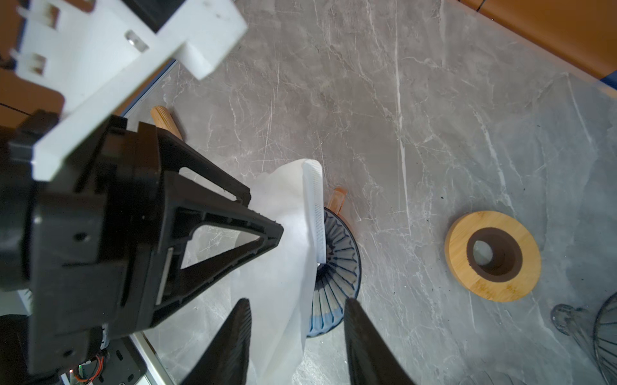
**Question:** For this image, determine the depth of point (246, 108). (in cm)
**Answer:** 38.0cm

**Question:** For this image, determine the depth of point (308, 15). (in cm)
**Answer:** 39.7cm

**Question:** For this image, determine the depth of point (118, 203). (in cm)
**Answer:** 8.2cm

